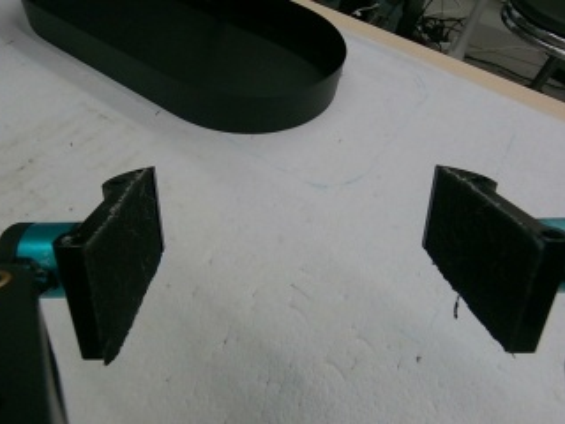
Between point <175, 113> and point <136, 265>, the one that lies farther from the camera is point <175, 113>.
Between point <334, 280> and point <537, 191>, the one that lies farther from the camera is point <537, 191>.
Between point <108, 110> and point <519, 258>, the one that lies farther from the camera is point <108, 110>.
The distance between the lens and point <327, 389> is 16 cm.
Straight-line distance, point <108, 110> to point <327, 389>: 22 cm.
